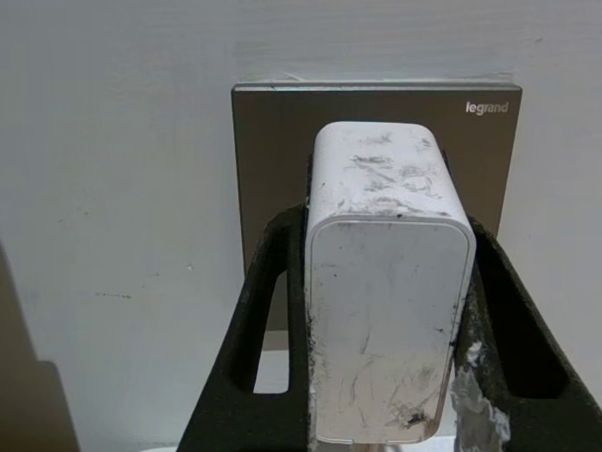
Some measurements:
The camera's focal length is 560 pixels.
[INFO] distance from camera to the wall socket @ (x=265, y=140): 17.1 centimetres
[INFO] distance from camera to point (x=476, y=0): 16.2 centimetres
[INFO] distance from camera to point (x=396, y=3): 16.3 centimetres
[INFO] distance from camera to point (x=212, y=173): 18.5 centimetres
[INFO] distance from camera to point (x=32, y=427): 23.1 centimetres
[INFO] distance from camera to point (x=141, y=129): 17.9 centimetres
